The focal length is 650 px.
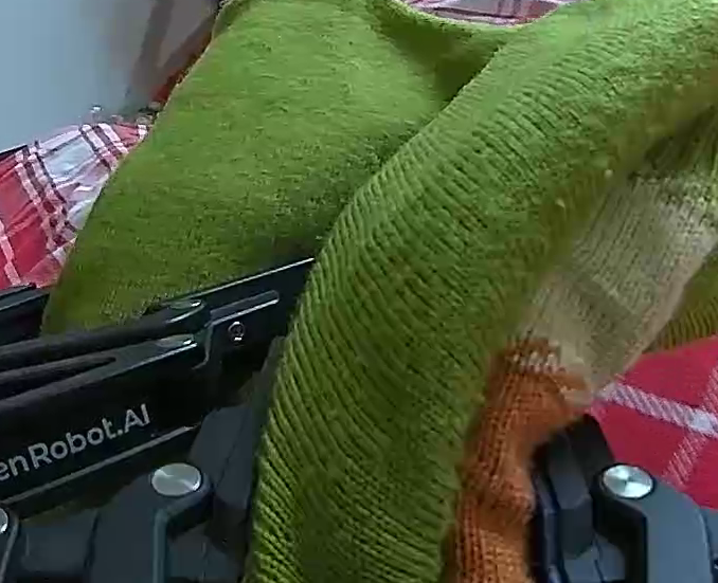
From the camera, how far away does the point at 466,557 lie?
0.251 feet

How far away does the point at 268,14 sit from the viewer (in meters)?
0.159

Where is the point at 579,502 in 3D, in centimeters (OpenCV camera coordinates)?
(2.7, 2.8, 7.8)

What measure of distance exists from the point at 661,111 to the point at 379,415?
2.20 inches

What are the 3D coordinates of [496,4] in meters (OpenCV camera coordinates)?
(0.098, -0.203, 0.428)

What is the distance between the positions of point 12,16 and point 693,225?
1.795m

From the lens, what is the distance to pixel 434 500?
7.6 centimetres

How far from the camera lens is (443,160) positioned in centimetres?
8.3

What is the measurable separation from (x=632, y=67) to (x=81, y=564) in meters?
0.096

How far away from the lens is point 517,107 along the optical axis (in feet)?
0.272

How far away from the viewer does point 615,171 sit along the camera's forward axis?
0.081 meters

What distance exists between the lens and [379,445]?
3.01 inches

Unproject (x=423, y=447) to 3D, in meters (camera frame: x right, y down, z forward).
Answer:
(0.007, 0.019, 0.076)

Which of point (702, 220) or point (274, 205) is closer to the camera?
point (702, 220)

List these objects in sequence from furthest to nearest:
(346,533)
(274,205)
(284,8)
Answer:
(284,8) > (274,205) > (346,533)

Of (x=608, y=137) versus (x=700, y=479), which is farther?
(x=700, y=479)

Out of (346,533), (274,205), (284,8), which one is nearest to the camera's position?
(346,533)

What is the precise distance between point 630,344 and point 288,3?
124 millimetres

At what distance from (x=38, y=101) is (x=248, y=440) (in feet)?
5.929

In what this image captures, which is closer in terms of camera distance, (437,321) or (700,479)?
(437,321)

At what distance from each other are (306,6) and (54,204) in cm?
35.5

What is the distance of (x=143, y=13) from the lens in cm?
170.9

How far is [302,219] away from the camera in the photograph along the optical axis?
0.131 metres
